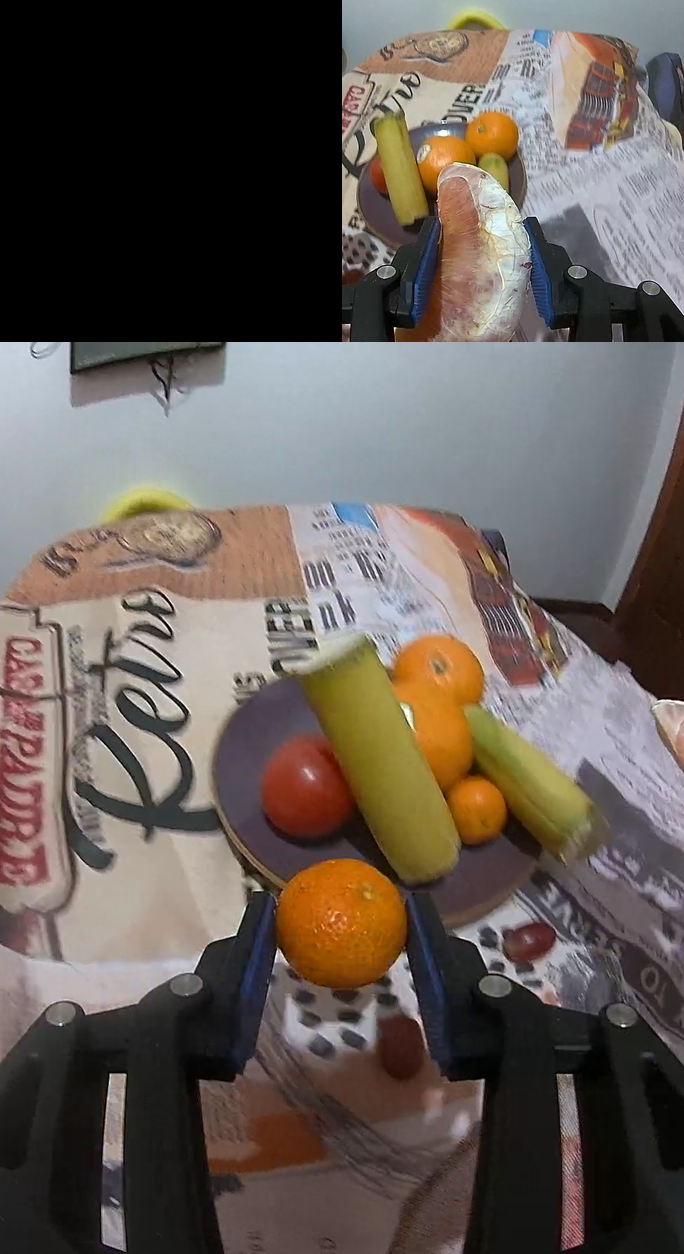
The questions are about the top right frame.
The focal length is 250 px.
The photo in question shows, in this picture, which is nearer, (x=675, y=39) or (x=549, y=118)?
(x=549, y=118)

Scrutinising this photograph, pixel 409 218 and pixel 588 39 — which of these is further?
pixel 588 39

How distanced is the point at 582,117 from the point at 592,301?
33.0 cm

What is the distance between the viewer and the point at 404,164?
8.58 inches

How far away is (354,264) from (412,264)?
0.603 ft

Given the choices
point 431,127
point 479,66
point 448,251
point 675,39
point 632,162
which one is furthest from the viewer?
point 675,39

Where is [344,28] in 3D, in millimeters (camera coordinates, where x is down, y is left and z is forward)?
(-882, 1006, 1109)

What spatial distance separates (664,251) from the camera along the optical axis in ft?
0.722

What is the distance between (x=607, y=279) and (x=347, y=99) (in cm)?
52.7

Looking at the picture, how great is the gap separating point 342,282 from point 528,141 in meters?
0.275

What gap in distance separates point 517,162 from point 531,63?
26.0 centimetres

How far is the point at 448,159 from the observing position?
24.0cm

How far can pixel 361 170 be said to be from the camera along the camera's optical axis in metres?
0.295

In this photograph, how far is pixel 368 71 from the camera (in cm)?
47.1

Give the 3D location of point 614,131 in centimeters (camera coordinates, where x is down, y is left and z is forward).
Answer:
(-5.5, -15.0, 34.4)

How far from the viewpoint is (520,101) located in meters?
0.399

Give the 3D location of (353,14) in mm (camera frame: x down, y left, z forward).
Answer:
(-933, 909, 1054)

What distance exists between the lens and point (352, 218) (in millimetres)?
245

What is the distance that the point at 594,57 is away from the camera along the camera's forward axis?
458 mm

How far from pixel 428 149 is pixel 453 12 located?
1.206 meters

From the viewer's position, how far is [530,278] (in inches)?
3.74

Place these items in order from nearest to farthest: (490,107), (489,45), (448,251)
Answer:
1. (448,251)
2. (490,107)
3. (489,45)

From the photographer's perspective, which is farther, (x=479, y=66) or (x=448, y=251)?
(x=479, y=66)
